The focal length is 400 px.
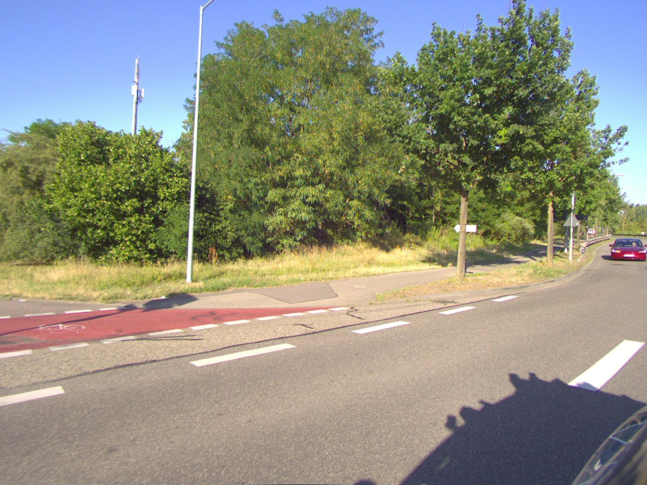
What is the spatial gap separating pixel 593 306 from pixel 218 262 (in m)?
12.8

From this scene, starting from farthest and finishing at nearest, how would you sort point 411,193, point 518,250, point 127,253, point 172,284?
point 411,193, point 518,250, point 127,253, point 172,284

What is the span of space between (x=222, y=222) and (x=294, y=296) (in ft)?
26.5

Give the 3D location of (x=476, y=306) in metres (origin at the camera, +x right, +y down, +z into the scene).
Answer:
(3.61, 1.47, 9.76)

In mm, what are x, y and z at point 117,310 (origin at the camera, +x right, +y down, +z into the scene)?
(-4432, 1415, 8414)

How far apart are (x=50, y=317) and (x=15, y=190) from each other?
10.8m

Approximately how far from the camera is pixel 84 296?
1013cm

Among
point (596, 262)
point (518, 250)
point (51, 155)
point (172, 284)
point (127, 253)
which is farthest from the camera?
point (518, 250)

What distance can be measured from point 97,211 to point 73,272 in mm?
2977

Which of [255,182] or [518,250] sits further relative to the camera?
[518,250]

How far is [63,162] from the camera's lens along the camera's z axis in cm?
1464

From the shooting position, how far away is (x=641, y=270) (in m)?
19.9

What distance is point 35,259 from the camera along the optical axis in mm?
15648

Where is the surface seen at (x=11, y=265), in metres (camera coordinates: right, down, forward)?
(-11.99, 0.87, 14.75)

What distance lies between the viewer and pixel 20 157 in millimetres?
14426

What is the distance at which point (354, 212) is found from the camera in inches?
900

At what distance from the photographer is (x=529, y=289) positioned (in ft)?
44.0

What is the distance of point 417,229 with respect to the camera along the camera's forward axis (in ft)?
112

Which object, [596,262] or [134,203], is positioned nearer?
[134,203]

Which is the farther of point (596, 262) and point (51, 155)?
point (596, 262)

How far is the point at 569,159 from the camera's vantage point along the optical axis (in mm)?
20530

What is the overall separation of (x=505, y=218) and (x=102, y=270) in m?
39.2

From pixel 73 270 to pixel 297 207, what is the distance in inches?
390
